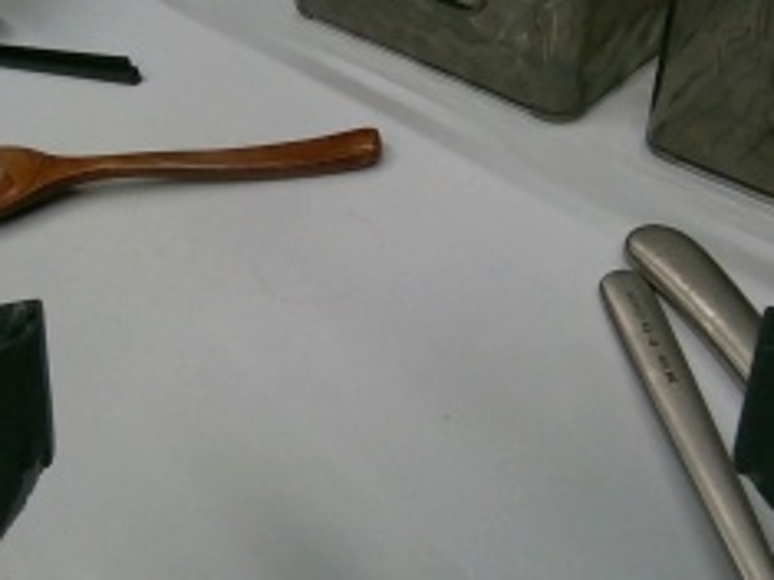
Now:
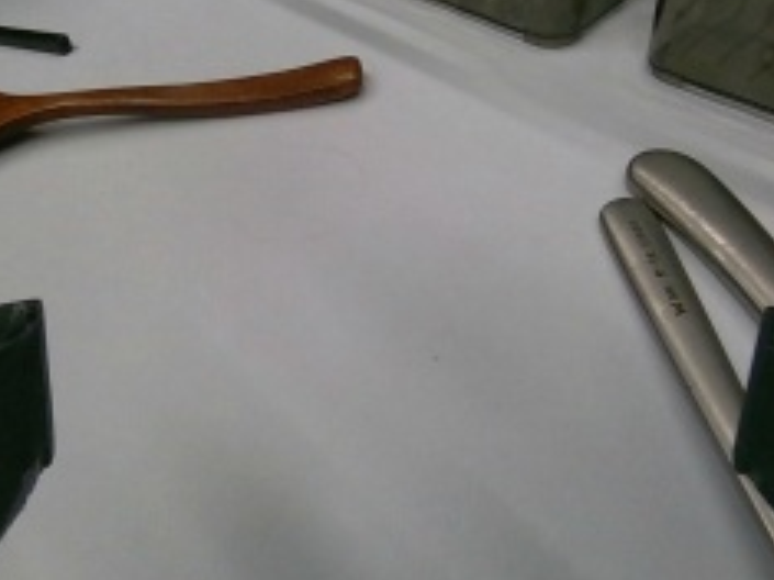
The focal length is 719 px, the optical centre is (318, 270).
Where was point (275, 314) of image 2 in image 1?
[297, 371]
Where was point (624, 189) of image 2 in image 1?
[622, 261]
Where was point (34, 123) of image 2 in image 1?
[76, 183]
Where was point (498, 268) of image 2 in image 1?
[505, 333]
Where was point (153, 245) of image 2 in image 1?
[184, 302]
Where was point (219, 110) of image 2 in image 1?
[246, 174]
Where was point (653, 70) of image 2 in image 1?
[651, 148]
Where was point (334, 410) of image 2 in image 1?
[351, 463]
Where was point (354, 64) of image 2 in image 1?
[373, 135]
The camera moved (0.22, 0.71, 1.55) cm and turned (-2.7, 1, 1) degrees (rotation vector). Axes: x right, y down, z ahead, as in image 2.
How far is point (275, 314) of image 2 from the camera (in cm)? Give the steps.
In image 1: (297, 371)
Lens distortion: small
Without the rotation = (297, 371) rotated by (2.7, -1, -1) degrees = (286, 337)
Parallax in y = 337 - 314 = 23 px
Pixels from centre = 337 - 270 = 67 px
Depth = (focal length * move down - pixels from centre * move ahead) / parallax = (719 * 0.71 - 67 * 1.55) / 23 = (510.49 - 103.85) / 23 = 406.64 / 23 = 17.7 cm
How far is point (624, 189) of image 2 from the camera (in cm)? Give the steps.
In image 1: (622, 261)
Lens distortion: small
Without the rotation = (622, 261) rotated by (2.7, -1, -1) degrees = (607, 222)
Parallax in y = 222 - 189 = 33 px
Pixels from centre = 222 - 270 = -48 px
Depth = (focal length * move down - pixels from centre * move ahead) / parallax = (719 * 0.71 - (-48) * 1.55) / 33 = (510.49 - (-74.4)) / 33 = 584.89 / 33 = 17.7 cm
